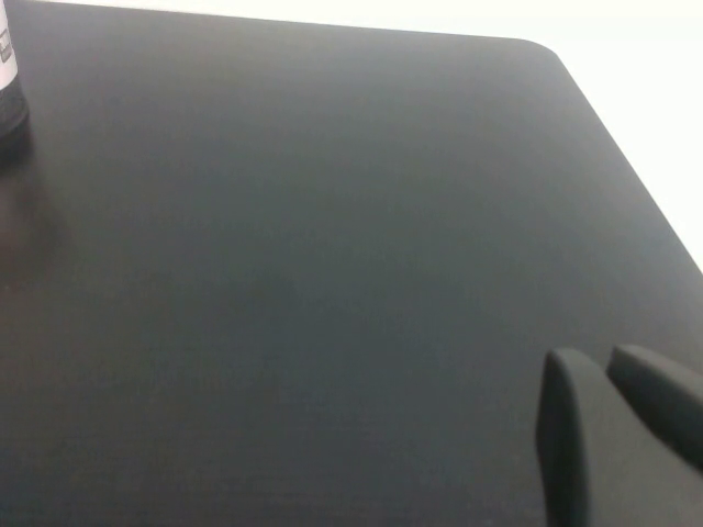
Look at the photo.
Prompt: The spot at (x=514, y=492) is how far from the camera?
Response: 252 millimetres

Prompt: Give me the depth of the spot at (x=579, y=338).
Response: 316 millimetres

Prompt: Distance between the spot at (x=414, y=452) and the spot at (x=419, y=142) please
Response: 233 millimetres

